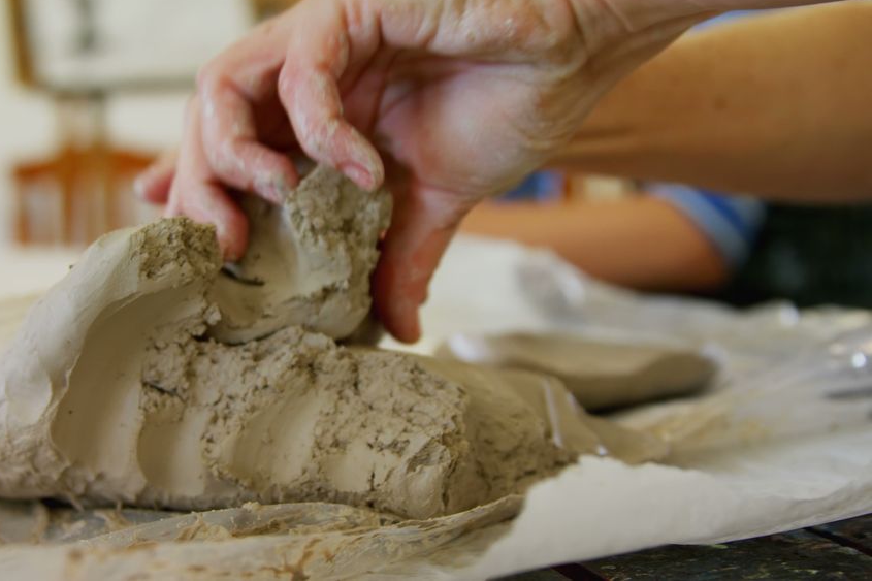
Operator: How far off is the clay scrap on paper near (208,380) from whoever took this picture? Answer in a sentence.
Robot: From the look of it, the clay scrap on paper near (208,380) is 487 mm from the camera.
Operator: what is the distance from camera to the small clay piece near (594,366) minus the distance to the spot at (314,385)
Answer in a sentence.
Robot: The camera's distance to the small clay piece near (594,366) is greater than its distance to the spot at (314,385) by 158 mm.
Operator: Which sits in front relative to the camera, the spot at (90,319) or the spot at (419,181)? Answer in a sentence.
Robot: In the depth comparison of the spot at (90,319) and the spot at (419,181), the closer one is the spot at (90,319).
